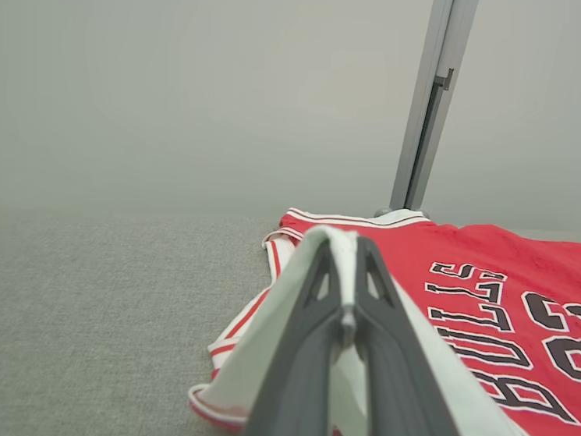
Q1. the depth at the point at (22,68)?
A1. 60.3 cm.

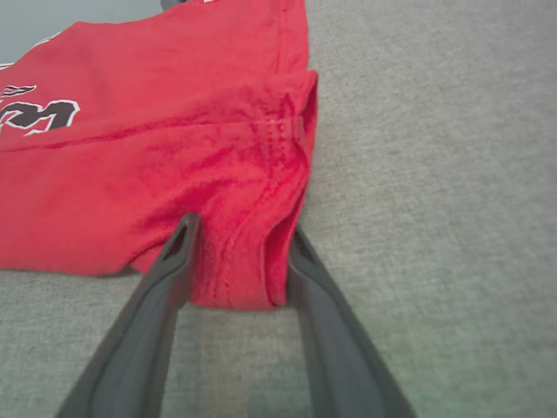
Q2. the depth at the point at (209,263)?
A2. 9.2 cm.

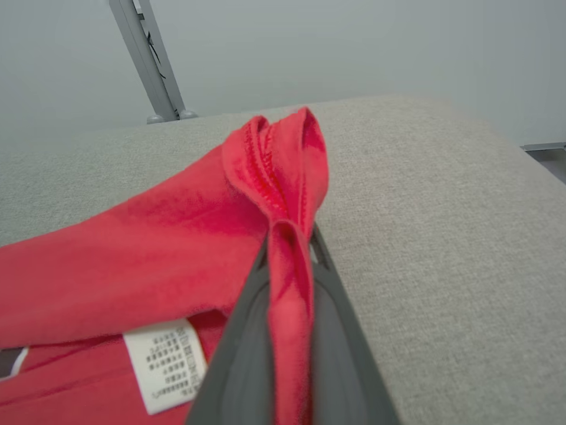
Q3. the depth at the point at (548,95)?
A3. 61.4 cm.

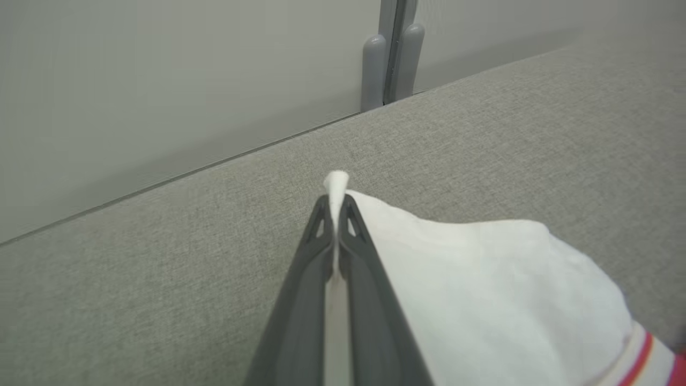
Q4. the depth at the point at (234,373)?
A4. 10.6 cm.

